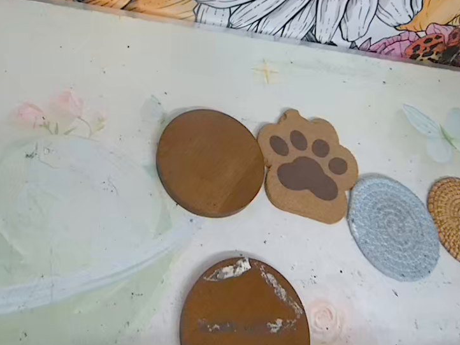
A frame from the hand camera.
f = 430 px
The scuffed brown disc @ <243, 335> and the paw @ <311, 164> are 187mm apart.
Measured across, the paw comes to 109mm.
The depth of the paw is 465mm.
